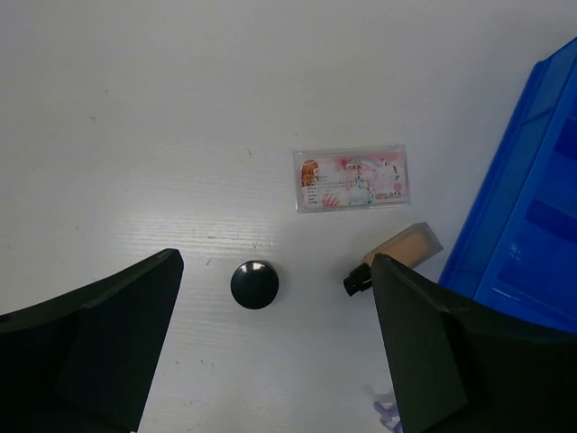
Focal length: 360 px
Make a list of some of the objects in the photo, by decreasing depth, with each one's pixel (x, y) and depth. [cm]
- clear plastic case: [336, 179]; 36.9 cm
- blue plastic bin: [515, 252]; 36.2 cm
- foundation bottle: [412, 246]; 33.7 cm
- black round cap: [254, 284]; 33.0 cm

